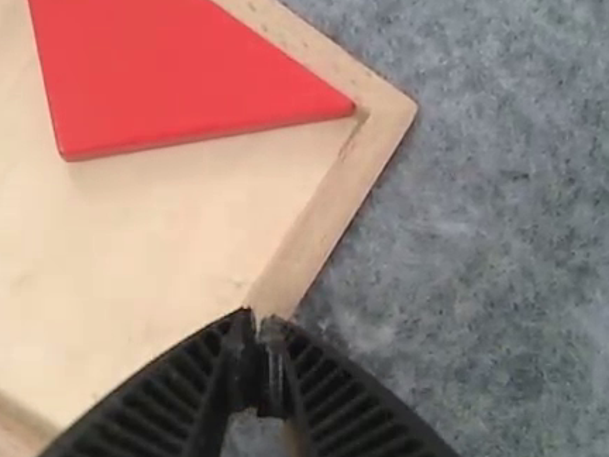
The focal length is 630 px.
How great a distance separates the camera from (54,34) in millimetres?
142

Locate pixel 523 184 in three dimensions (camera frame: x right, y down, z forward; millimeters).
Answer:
(59, -12, 172)

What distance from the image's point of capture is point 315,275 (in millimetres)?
149

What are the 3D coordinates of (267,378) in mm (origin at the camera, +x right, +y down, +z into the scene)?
(-7, 28, 118)

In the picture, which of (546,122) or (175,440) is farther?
(546,122)

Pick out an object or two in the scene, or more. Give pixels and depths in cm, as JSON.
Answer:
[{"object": "red triangle", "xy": [151, 45], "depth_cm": 14.6}]

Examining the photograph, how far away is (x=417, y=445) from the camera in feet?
0.30

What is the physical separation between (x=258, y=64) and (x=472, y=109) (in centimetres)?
6.0

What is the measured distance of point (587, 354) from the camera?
0.17 m

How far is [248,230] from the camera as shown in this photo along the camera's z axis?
0.15 m

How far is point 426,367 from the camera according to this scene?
0.526 ft

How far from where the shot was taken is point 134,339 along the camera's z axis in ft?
0.48

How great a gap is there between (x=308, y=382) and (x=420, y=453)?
2.5cm

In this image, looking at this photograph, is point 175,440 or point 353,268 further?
point 353,268

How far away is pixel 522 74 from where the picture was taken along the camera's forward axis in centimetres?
17.5

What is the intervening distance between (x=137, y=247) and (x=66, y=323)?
23 mm

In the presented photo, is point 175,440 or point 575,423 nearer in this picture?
point 175,440

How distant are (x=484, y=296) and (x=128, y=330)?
3.52 inches
